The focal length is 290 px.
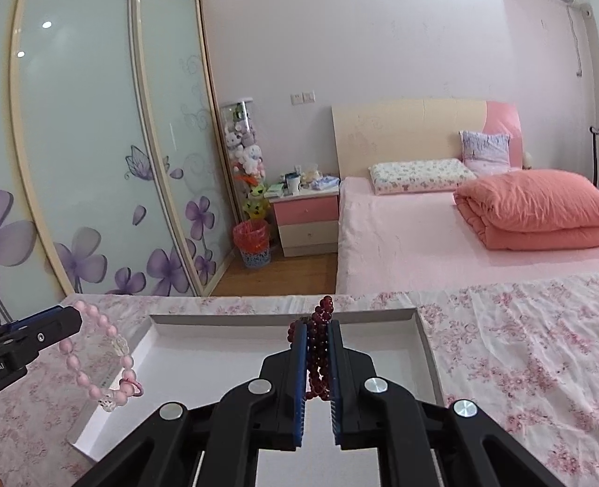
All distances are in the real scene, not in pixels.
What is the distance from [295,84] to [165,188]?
1200 mm

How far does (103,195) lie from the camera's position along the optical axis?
1.036m

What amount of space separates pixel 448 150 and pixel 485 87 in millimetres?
650

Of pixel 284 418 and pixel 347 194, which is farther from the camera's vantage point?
pixel 347 194

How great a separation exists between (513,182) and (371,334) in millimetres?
1081

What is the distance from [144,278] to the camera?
4.185ft

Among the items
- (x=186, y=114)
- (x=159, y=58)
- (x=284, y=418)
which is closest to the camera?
(x=284, y=418)

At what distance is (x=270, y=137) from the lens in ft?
6.881

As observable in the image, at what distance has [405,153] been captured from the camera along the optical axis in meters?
1.910

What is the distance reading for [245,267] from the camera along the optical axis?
2073mm

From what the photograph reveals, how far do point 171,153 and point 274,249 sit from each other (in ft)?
3.398

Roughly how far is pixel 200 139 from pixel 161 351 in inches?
72.48

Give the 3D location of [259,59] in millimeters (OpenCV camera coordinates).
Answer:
(-316, -1390, 1847)

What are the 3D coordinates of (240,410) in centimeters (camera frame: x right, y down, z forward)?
(-1.6, 4.3, 6.5)

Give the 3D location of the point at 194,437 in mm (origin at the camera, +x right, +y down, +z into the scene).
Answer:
(-30, 52, 62)

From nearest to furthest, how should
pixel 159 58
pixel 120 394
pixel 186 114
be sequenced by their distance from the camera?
pixel 120 394, pixel 159 58, pixel 186 114

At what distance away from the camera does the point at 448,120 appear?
1752 millimetres

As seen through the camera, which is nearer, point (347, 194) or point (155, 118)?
point (155, 118)

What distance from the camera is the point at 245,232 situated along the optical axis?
203.0cm

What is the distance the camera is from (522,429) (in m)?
0.142

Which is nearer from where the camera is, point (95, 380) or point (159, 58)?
point (95, 380)

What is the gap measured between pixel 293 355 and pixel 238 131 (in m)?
2.035

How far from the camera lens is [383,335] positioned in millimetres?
276
